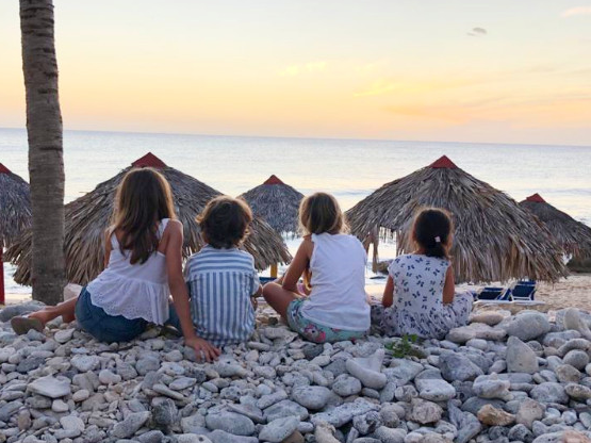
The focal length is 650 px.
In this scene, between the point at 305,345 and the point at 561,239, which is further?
the point at 561,239

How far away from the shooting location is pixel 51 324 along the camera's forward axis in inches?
185

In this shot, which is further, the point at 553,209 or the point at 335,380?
the point at 553,209

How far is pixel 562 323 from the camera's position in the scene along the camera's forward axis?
459 centimetres

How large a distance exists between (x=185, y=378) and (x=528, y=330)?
7.51 feet

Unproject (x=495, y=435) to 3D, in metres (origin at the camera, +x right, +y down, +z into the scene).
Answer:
(1.00, 1.06, 3.35)

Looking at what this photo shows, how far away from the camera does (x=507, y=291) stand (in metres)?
11.9

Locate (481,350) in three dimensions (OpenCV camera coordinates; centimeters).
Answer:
(118, 82, 422)

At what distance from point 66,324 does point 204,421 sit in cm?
172

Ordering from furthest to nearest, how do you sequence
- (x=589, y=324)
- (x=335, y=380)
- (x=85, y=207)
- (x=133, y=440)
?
(x=85, y=207) → (x=589, y=324) → (x=335, y=380) → (x=133, y=440)

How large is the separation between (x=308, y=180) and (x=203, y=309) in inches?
2210

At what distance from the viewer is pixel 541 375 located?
3.90 metres

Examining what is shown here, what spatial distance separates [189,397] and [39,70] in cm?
328

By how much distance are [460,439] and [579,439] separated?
548mm

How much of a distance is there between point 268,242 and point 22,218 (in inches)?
202

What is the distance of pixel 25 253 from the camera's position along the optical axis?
7.30 meters

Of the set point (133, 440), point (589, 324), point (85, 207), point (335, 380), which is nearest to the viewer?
point (133, 440)

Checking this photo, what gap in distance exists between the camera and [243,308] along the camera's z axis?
4249 mm

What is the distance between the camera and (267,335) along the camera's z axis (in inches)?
176

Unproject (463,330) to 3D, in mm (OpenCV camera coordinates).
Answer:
(1142, 742, 4521)

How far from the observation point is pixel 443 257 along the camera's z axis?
4767 millimetres

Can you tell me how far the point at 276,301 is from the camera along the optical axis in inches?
188
